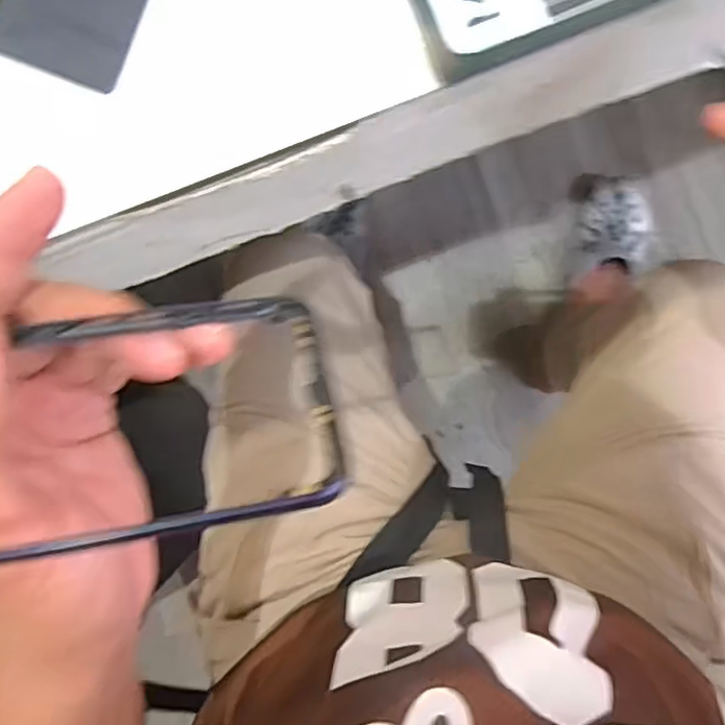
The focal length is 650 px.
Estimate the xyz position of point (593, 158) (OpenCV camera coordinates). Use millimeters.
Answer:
(379, -333, 1033)

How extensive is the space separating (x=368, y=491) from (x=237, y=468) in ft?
0.35

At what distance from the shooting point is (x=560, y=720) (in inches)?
10.84

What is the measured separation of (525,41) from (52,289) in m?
0.23

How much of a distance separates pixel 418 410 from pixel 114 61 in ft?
2.70

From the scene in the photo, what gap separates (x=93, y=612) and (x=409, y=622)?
208mm

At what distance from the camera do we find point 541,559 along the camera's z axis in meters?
0.48

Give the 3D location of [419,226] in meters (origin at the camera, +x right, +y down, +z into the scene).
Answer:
(0.098, -0.224, 1.068)

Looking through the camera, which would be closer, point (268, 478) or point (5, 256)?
point (5, 256)

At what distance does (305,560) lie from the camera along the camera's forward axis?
1.595 feet

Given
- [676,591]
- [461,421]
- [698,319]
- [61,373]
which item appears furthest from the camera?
[461,421]

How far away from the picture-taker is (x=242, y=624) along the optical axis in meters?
0.49

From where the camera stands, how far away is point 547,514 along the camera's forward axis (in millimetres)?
503

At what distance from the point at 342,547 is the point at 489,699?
0.23 meters

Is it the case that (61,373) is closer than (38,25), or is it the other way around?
(61,373)

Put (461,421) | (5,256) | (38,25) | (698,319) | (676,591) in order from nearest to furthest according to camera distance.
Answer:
(5,256) < (38,25) < (676,591) < (698,319) < (461,421)

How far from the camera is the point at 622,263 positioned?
95.5 cm

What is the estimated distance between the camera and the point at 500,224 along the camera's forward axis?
1.07m

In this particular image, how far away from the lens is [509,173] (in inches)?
40.64

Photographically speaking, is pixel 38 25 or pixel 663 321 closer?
pixel 38 25

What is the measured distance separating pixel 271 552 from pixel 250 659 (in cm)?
7.3

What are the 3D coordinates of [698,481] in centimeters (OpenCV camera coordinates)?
(25.3, 8.9, 47.0)

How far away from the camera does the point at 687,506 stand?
1.517ft
